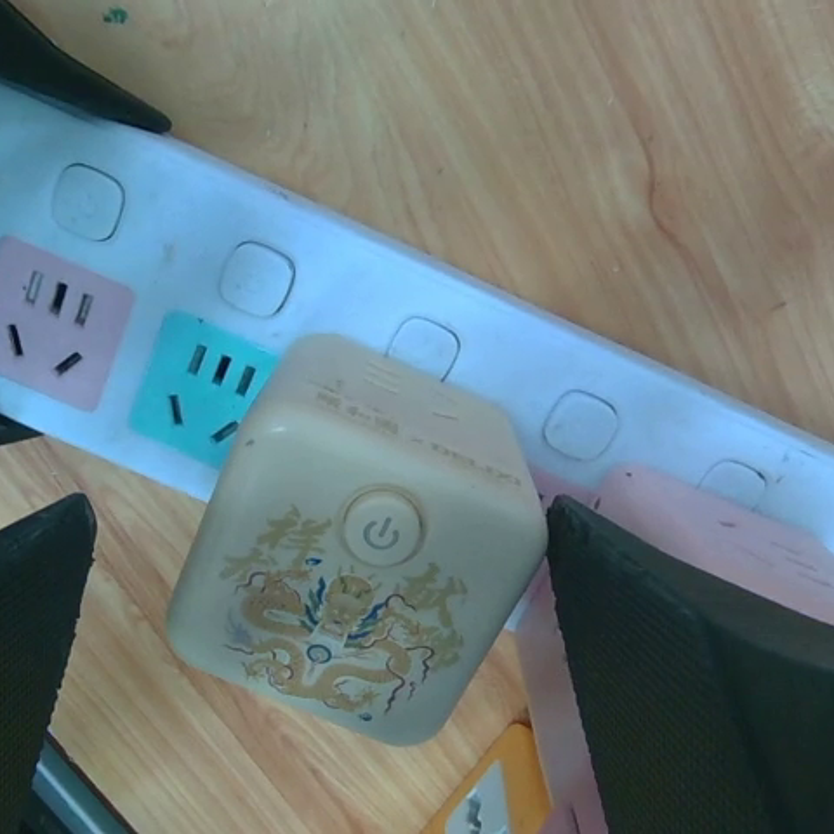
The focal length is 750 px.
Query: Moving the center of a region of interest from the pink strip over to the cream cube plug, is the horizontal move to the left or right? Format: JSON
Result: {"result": "left"}
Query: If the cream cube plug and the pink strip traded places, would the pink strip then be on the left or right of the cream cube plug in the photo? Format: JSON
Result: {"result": "left"}
